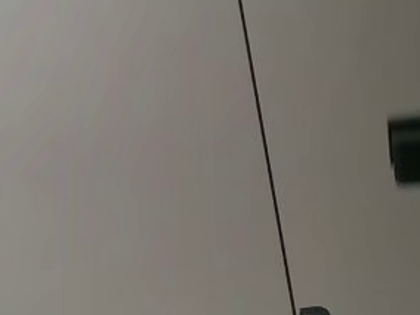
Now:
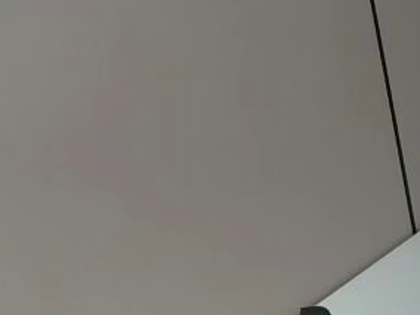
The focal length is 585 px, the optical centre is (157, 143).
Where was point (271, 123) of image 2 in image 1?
out of view
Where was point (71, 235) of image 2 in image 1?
out of view
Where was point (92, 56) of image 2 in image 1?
[42, 259]
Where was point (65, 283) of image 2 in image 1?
out of view
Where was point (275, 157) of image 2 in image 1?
out of view
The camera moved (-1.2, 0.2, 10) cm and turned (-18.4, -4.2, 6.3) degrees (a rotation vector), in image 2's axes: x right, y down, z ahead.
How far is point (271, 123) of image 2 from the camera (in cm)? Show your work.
In image 1: out of view, so can't triangulate
Depth: about 41.7 cm
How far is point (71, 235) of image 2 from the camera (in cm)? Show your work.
In image 1: out of view, so can't triangulate
Depth: about 35.4 cm
